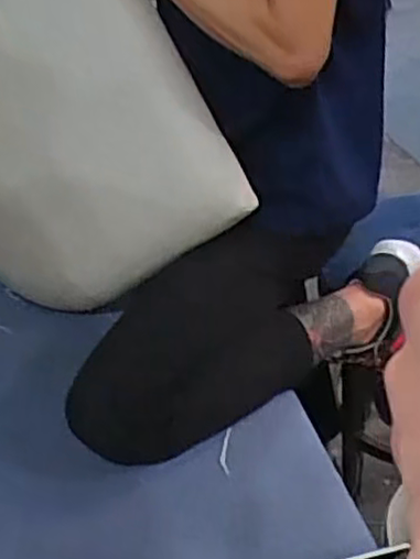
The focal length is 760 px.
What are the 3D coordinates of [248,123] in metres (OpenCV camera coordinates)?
(0.045, -0.180, 0.896)

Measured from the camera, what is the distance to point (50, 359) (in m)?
0.960

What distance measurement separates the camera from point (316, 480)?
2.637 feet

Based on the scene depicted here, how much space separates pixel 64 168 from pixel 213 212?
0.681ft

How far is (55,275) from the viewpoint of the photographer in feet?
3.411

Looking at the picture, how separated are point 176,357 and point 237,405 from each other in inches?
3.73

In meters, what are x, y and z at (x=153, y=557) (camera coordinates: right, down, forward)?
(-0.054, 0.269, 0.714)

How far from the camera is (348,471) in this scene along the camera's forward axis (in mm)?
1540

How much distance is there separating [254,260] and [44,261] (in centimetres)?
31.2

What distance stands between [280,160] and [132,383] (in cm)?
31.8

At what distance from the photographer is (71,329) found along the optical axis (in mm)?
1020

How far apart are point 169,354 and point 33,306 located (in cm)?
30.1

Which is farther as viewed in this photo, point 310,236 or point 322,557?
point 310,236

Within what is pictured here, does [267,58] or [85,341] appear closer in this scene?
[267,58]

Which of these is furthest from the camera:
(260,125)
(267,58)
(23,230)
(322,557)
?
(23,230)

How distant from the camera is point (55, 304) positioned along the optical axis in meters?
1.072

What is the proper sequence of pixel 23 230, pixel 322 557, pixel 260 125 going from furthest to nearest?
pixel 23 230
pixel 260 125
pixel 322 557

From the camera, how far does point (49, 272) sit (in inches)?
41.27

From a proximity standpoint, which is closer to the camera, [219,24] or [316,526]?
[316,526]

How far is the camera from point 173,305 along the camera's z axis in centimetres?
88.3

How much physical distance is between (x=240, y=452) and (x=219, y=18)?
0.465 m

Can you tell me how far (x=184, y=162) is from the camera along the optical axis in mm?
838

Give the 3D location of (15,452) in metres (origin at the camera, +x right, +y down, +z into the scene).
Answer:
(-0.224, 0.200, 0.858)
